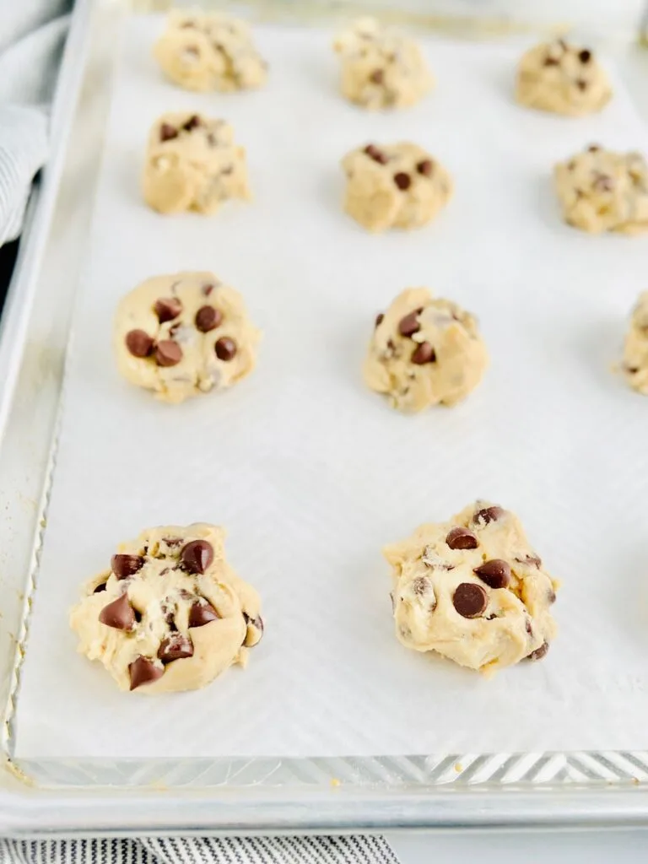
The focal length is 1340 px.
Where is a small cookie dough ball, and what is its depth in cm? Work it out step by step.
Position in the image: (169, 611)
Edge pixels: (78, 642), (248, 585)
Span in pixels = sqrt((248 - 78)**2 + (642 - 585)**2) = 179 px
Actual span ~ 4.7 cm
Depth = focal length * actual span / span in pixels = 1340 * 4.7 / 179 = 35.2 cm
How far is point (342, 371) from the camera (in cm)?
42.6
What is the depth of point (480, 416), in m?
0.42
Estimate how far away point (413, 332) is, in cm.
41.5
